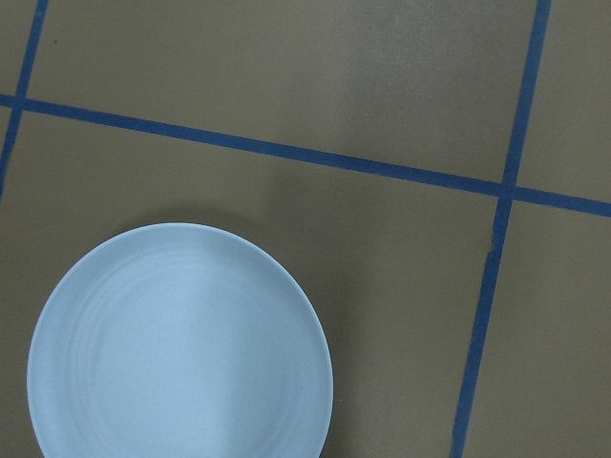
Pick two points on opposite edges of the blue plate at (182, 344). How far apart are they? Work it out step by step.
Actual span ≈ 22.2 cm
Edges: (31, 340), (326, 340)
Apparent span = 326 - 31 = 295 px
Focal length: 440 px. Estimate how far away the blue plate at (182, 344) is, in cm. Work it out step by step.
Depth = focal length * actual span / apparent span = 440 * 22.2 / 295 = 33.1 cm
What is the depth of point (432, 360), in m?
0.325
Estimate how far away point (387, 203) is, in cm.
33.4
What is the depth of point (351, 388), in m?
0.331
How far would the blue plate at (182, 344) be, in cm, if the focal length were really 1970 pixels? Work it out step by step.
Depth = focal length * actual span / apparent span = 1970 * 22.2 / 295 = 148.3 cm
